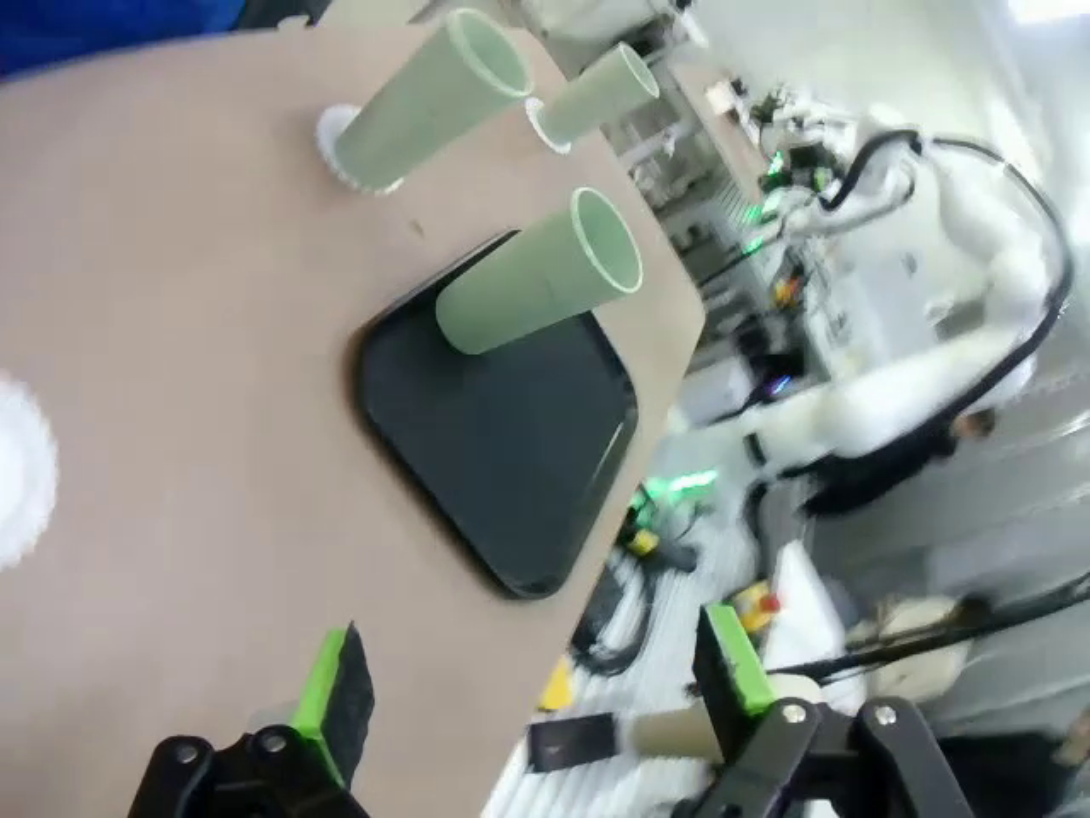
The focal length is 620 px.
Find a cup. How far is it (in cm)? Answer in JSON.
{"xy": [573, 263], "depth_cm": 41.6}
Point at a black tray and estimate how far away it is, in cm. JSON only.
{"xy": [513, 435], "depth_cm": 54.0}
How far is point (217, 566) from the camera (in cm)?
30.8
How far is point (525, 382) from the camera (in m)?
0.576
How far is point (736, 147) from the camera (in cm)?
215.3
